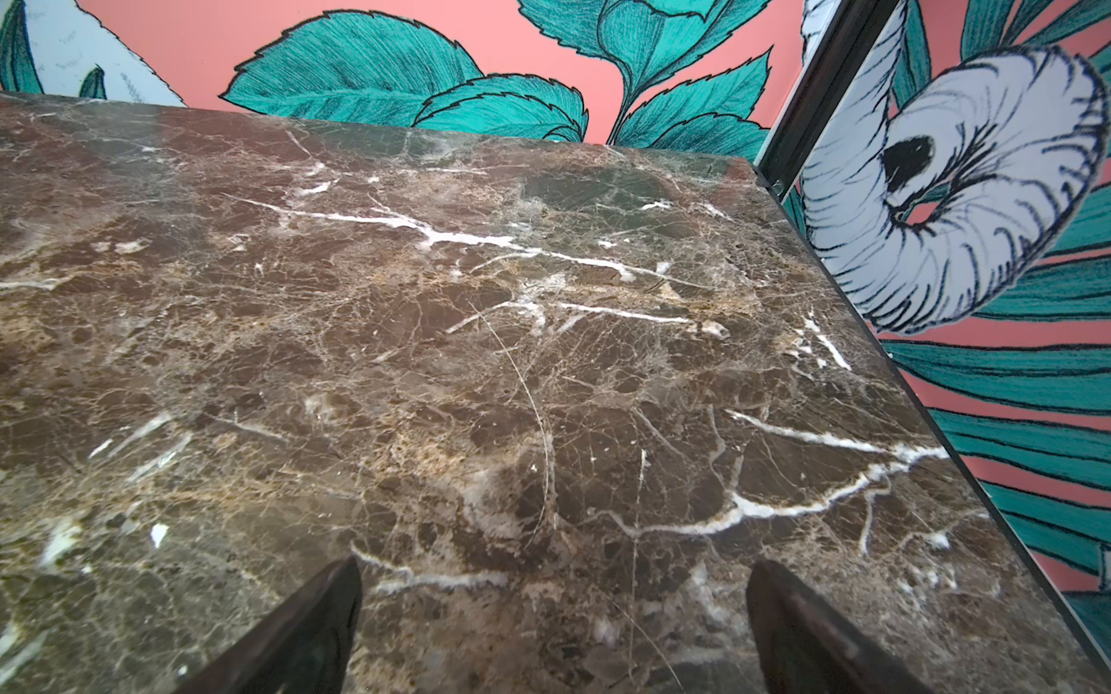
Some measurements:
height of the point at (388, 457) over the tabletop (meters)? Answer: Approximately 0.000 m
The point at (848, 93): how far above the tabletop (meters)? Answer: Approximately 0.055 m
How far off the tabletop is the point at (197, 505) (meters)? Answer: Approximately 0.000 m
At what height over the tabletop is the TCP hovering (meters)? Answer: Approximately 0.057 m
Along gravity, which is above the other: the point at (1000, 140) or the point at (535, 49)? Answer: The point at (1000, 140)
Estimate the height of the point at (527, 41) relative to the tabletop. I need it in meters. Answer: Approximately 0.055 m
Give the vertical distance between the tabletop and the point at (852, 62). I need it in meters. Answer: Approximately 0.073 m
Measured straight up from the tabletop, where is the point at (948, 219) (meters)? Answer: Approximately 0.037 m
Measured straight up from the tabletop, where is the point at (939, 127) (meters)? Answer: Approximately 0.070 m
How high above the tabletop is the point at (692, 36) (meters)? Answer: Approximately 0.071 m
